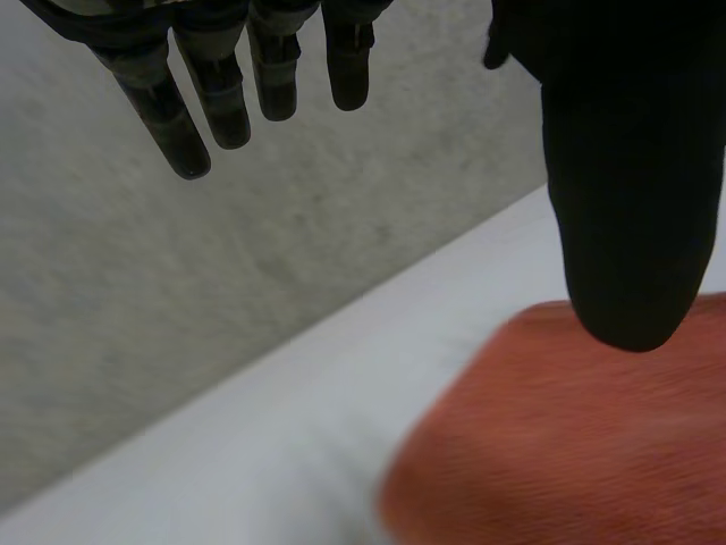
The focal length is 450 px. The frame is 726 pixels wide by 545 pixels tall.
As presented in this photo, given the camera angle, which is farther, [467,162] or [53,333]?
[467,162]

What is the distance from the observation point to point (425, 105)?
73.9 cm

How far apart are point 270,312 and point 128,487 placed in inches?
10.85

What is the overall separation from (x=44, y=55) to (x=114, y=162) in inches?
5.43

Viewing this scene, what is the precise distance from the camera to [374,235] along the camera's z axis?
71.6 cm

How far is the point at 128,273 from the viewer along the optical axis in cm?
57.3

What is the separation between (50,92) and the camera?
0.525 meters

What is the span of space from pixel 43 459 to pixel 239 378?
0.836 feet

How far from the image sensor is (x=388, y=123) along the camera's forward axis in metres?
0.712

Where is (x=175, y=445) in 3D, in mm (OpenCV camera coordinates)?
(-215, 193, 505)

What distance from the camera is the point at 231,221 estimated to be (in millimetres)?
623

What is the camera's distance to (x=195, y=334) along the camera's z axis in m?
0.613

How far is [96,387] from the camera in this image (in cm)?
56.7

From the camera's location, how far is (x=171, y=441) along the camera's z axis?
0.516m

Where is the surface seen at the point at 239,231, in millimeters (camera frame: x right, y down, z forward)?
(-175, -64, 628)

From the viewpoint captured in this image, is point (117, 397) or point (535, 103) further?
point (535, 103)

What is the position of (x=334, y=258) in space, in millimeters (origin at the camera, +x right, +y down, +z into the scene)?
(-46, -28, 690)

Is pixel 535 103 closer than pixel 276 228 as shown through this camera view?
No

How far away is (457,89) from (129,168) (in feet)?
1.750

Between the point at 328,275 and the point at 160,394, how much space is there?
0.287 meters

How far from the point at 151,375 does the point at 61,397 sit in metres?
0.104
